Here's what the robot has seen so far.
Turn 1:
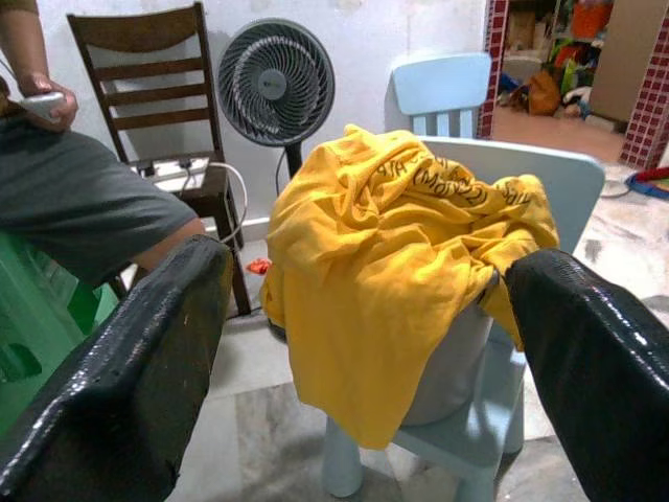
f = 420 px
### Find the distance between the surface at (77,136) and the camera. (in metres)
0.814

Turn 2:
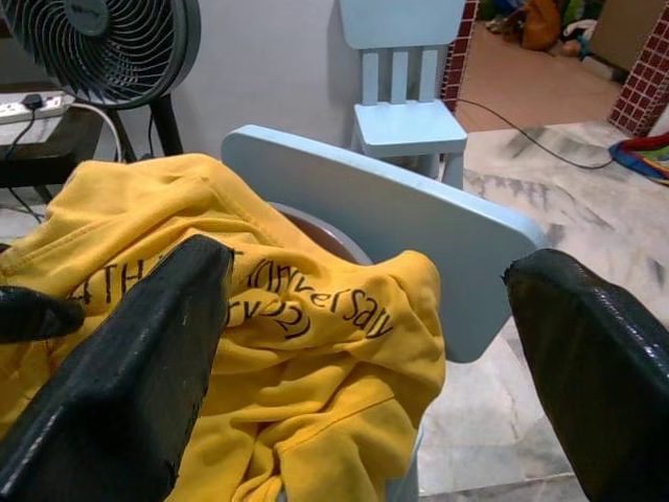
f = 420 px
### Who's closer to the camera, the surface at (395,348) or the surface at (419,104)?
surface at (395,348)

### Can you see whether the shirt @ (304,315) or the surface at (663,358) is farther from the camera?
shirt @ (304,315)

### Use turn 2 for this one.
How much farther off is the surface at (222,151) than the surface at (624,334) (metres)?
0.450

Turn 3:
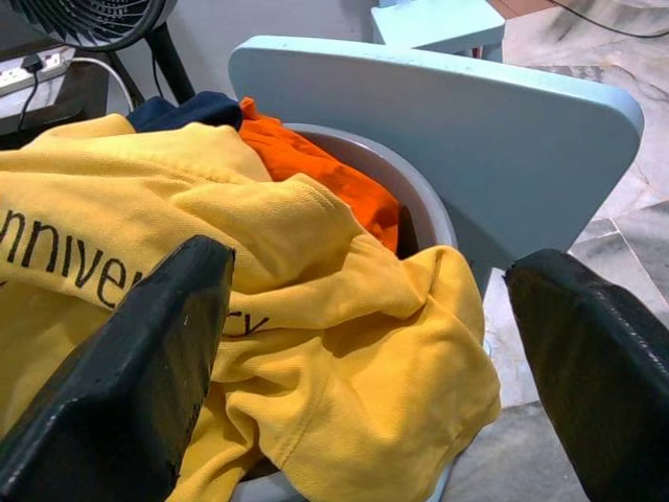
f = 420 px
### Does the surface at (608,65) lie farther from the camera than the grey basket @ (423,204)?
yes

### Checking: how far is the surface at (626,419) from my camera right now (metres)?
0.064

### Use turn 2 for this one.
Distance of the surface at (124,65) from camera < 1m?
yes

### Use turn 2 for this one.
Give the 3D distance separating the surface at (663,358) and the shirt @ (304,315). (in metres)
0.240

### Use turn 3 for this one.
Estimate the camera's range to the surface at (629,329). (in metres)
0.066

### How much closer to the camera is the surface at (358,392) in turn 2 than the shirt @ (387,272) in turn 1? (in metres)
0.172

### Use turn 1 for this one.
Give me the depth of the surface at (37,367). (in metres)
0.848

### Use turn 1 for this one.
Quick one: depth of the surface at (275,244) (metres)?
0.542

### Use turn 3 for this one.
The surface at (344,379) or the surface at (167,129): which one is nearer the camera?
surface at (344,379)

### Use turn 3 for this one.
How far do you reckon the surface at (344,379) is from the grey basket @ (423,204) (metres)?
0.160

